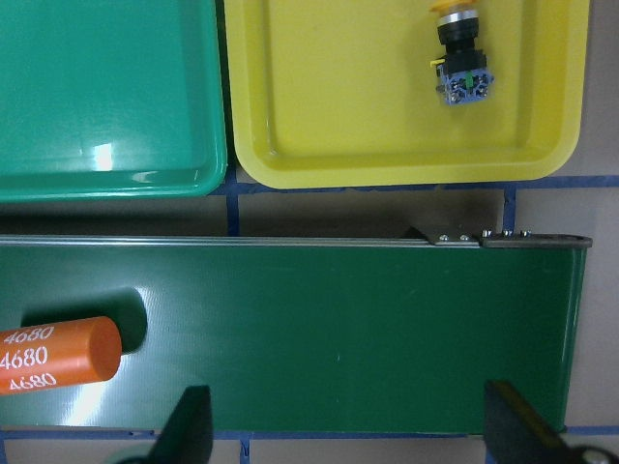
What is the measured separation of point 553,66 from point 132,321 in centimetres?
36.6

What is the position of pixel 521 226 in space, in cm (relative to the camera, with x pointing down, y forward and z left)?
(-0.5, 38.1, -17.8)

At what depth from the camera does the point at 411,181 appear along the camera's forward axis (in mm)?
346

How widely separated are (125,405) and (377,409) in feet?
0.632

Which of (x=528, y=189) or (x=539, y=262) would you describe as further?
(x=528, y=189)

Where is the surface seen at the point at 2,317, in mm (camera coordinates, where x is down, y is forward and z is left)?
(64, 336, 232)

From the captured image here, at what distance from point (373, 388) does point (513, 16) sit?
0.301 metres

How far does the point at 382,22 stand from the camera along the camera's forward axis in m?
0.347

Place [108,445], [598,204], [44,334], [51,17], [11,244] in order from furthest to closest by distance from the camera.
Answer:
[108,445] → [598,204] → [51,17] → [11,244] → [44,334]

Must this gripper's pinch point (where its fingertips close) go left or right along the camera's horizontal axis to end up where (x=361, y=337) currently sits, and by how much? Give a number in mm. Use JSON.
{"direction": "right", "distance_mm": 25}

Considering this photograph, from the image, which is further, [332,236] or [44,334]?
[332,236]

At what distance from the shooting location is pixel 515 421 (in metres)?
0.122

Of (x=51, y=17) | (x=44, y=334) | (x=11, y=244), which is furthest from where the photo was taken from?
(x=51, y=17)

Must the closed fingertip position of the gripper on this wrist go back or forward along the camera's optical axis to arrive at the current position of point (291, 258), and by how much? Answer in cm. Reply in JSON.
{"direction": "forward", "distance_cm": 16.0}

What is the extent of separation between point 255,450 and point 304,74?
34.8 centimetres

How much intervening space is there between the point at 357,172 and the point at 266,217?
0.090m

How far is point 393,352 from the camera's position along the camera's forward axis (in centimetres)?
33.0

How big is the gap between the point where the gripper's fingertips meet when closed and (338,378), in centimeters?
18.3

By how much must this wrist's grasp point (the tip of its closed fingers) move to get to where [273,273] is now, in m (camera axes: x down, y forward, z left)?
(-0.028, 0.163, 0.039)

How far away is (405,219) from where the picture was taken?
38.2cm

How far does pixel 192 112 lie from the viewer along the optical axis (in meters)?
0.364

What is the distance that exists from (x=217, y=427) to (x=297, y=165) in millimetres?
212

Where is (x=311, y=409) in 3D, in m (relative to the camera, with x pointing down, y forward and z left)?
(0.134, 0.340, 0.000)

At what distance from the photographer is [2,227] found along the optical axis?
39.3 cm

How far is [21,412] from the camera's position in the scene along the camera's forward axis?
34.8 centimetres

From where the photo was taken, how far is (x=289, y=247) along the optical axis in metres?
0.319

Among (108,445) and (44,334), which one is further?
(108,445)
